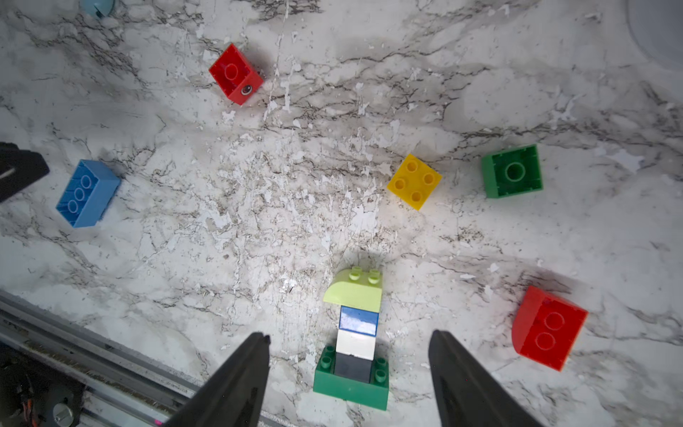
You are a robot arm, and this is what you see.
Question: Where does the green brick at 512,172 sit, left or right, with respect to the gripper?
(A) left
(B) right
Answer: B

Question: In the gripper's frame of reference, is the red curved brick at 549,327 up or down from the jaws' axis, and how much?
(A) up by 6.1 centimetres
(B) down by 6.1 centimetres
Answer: B

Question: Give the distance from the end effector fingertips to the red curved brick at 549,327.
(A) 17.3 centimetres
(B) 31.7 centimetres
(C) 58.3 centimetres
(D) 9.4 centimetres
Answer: A

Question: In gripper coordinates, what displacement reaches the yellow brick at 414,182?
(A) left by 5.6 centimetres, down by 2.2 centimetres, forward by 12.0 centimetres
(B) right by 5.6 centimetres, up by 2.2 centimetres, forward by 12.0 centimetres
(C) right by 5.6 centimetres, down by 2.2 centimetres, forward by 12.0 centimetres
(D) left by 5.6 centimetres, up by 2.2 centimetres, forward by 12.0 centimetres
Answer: B

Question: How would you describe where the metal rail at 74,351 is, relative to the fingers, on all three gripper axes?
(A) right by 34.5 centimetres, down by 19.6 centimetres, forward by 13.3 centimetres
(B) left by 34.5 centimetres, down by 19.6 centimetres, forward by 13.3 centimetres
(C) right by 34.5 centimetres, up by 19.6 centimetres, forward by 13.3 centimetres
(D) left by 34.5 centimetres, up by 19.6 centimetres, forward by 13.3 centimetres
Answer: B

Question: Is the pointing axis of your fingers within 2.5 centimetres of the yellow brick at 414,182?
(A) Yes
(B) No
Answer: B

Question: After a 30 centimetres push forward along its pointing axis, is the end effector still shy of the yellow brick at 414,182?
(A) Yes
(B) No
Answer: B

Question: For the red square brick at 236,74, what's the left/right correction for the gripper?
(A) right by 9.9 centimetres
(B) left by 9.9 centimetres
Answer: B

